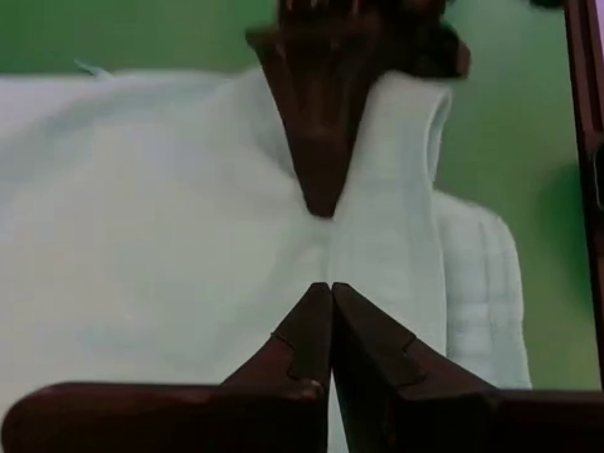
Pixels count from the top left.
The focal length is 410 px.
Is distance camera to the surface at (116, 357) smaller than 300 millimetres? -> yes
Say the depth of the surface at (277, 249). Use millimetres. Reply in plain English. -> From the lens, the surface at (277, 249) is about 197 millimetres away.
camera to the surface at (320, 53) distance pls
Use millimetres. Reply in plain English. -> Measured from the camera, the surface at (320, 53) is 157 millimetres away.
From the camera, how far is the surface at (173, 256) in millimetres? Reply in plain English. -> In camera coordinates, the surface at (173, 256) has a depth of 205 millimetres.
